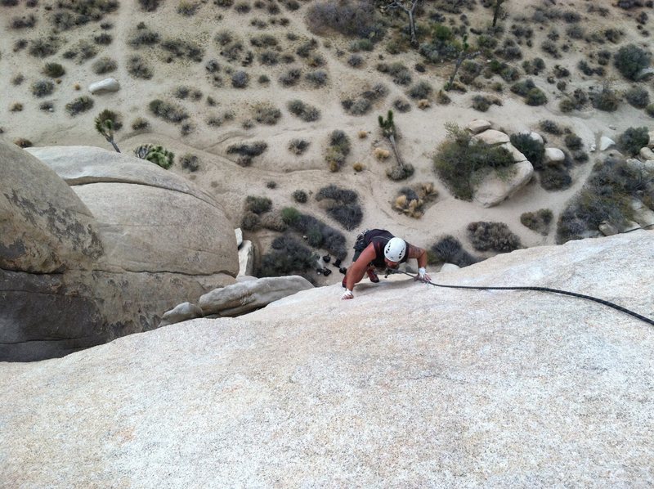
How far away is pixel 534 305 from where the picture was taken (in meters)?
5.70

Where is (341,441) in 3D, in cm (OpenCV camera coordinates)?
(14, 190, 385)

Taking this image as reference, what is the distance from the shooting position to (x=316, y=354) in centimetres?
535

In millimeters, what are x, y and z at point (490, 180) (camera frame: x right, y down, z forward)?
(9857, -3879, 24219)

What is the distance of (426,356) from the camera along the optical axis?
194 inches

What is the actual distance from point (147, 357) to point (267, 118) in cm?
2319

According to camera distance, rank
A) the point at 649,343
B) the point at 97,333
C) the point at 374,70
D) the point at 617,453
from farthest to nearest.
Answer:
the point at 374,70, the point at 97,333, the point at 649,343, the point at 617,453

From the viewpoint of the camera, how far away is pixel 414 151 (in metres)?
26.3

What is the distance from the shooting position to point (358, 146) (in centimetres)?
2627

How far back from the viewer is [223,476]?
3.65 m

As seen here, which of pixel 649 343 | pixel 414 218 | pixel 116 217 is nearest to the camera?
pixel 649 343

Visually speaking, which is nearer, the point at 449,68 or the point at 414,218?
the point at 414,218

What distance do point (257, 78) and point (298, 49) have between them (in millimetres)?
4257

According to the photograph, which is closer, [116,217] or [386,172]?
[116,217]

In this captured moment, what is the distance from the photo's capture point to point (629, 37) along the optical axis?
113 feet

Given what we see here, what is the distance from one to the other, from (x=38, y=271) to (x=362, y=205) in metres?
17.8

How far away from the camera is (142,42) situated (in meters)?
30.0

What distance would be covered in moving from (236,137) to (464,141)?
1471cm

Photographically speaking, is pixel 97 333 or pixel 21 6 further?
pixel 21 6

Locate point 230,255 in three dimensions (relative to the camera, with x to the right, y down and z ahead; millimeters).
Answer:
(-3493, 401, 14570)

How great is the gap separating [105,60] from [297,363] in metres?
32.3

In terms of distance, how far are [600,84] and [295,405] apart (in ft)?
120

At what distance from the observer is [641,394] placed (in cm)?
382
